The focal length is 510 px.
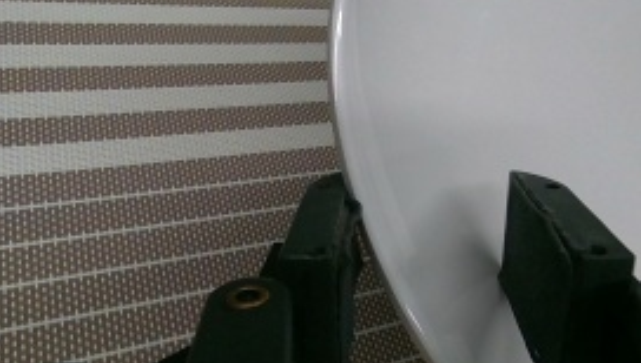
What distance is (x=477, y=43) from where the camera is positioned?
5.37 inches

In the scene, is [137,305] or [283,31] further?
[283,31]

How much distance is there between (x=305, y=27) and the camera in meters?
0.246

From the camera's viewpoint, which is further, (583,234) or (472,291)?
(472,291)

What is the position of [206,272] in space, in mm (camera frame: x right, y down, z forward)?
(-37, 30, 175)

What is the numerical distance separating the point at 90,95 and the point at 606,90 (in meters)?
0.181

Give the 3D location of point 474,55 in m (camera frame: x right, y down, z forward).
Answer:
(0.042, -0.034, 0.134)

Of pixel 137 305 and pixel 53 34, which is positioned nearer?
pixel 137 305

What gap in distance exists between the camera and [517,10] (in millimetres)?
150

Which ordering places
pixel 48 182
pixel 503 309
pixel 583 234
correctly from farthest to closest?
pixel 48 182 > pixel 503 309 > pixel 583 234

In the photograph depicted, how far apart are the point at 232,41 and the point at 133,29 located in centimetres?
3.9

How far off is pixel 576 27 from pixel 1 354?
0.196m

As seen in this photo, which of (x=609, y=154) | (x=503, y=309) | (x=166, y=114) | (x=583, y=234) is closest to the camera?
(x=583, y=234)

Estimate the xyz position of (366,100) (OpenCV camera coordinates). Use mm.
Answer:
(10, -17, 109)

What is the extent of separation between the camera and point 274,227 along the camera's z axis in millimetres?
188

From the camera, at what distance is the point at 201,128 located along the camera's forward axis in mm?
203

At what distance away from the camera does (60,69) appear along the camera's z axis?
0.203 metres

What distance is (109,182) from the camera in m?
0.184

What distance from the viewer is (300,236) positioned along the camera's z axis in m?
0.082

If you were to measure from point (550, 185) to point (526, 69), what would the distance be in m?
0.064

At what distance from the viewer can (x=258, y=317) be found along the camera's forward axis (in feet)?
0.224

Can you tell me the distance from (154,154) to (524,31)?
0.437ft

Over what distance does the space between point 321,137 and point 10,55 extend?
116mm
